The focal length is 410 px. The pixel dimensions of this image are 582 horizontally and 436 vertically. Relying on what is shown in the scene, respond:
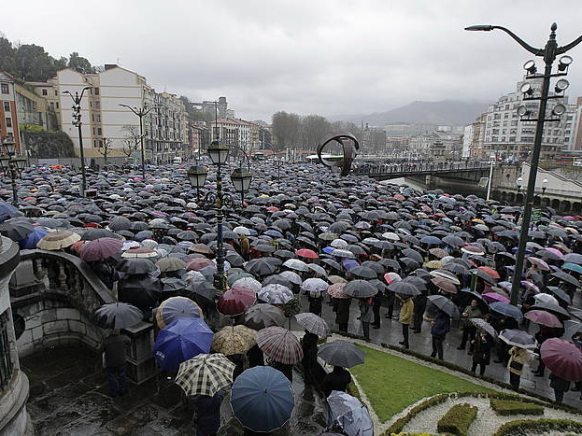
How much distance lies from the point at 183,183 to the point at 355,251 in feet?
70.7

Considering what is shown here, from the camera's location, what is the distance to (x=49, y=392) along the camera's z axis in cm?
758

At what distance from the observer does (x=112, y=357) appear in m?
7.19

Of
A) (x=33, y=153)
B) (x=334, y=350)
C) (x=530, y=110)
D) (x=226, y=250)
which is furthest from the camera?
(x=33, y=153)

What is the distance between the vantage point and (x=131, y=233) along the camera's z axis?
45.4 feet

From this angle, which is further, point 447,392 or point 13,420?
point 447,392

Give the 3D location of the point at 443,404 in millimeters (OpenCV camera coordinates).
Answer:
(2958, 3629, 7893)

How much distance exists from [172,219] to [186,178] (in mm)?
19406

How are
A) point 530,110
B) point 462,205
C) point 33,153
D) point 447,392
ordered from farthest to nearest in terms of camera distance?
1. point 33,153
2. point 462,205
3. point 530,110
4. point 447,392

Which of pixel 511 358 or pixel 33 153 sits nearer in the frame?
pixel 511 358

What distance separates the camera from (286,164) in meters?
68.4

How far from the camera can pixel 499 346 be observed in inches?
407

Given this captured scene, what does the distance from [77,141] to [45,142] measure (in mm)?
9140

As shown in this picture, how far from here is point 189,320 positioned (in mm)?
7112

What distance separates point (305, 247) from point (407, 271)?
157 inches

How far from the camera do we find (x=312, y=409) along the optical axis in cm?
759

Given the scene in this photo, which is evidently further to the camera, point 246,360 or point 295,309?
point 295,309

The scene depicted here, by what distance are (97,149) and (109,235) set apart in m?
71.6

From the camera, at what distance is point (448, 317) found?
9619 millimetres

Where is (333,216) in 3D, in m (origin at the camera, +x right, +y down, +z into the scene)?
(2.35, -0.10, 22.28)

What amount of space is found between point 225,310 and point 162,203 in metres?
13.6

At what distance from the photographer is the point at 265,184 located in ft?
108

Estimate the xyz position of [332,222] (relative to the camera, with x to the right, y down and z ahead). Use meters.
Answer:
(2.00, 0.23, 19.77)
